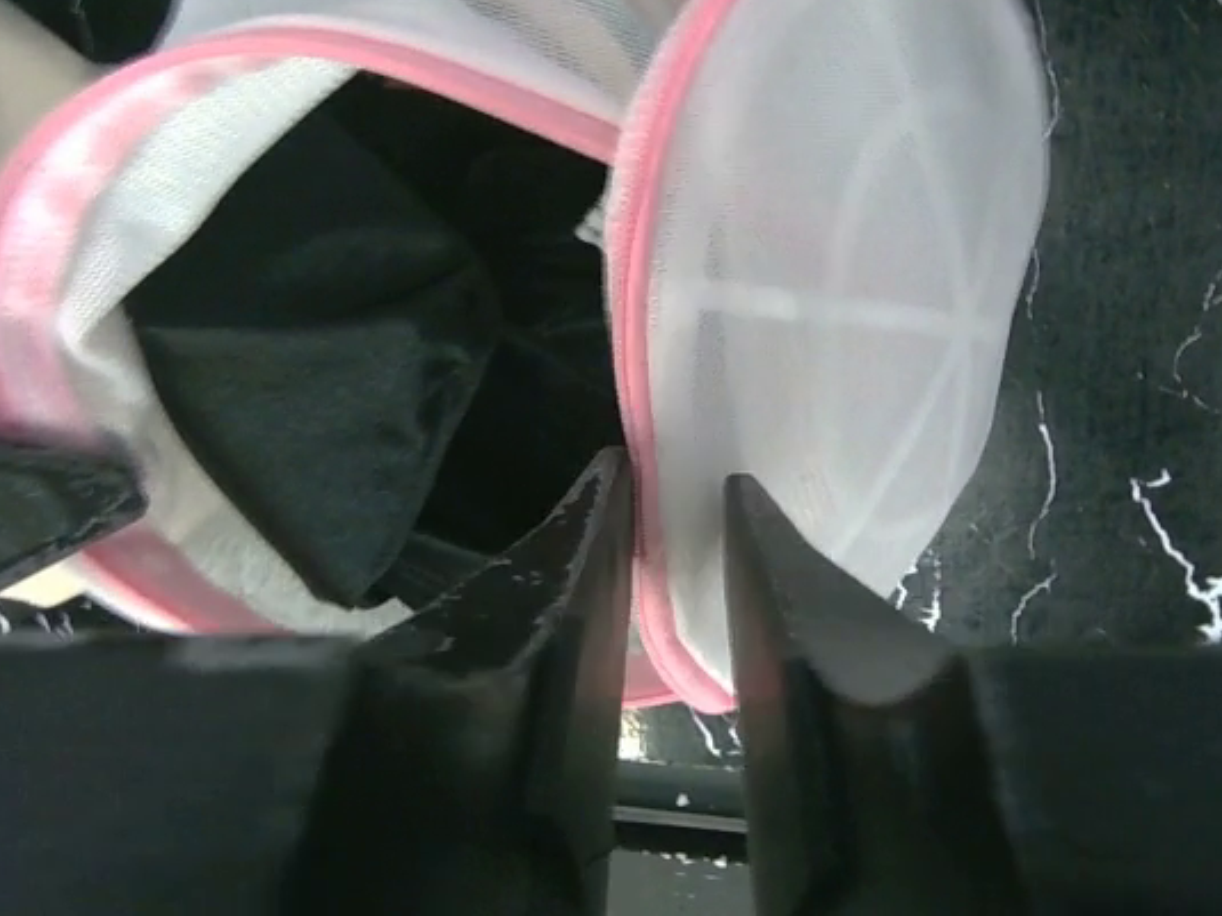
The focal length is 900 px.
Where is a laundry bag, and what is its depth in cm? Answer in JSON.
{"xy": [622, 167], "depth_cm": 12.8}
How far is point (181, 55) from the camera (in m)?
0.125
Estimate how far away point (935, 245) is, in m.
0.191
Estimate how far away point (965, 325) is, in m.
0.208
